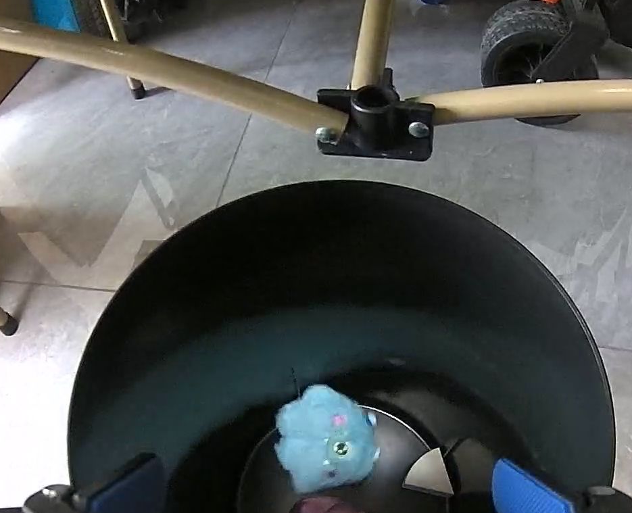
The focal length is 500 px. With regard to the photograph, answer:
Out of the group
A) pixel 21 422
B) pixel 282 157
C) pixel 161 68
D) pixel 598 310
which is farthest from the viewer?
pixel 282 157

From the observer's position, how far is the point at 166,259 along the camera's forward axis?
0.725 ft

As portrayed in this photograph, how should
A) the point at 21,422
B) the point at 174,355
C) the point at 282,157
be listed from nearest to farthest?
the point at 174,355
the point at 21,422
the point at 282,157

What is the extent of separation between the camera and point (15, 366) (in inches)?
19.27

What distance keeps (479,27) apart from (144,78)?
822 millimetres

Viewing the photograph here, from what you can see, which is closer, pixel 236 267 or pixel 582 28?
pixel 236 267

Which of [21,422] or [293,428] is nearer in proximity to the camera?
[293,428]

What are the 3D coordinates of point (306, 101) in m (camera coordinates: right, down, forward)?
(-0.004, -0.064, 0.201)

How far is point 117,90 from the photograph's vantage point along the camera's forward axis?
76.9 centimetres

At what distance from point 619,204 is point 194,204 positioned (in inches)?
21.60

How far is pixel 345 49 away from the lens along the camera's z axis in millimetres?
788

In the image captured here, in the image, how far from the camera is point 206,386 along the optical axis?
291 mm

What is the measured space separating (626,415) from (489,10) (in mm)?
798

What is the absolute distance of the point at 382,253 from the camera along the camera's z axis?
264 millimetres

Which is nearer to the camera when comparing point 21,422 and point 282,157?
point 21,422

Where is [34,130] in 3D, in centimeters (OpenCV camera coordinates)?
(-46.9, -23.0, 73.8)

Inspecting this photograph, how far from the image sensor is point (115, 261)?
562 millimetres

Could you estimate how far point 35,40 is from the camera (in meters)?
0.181

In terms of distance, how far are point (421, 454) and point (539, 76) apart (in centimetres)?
50.1

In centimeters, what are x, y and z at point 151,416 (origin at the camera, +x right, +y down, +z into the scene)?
(-8.5, 7.9, 23.8)

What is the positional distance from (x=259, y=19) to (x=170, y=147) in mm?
366

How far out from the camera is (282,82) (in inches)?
29.09

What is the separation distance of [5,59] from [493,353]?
38.70 inches
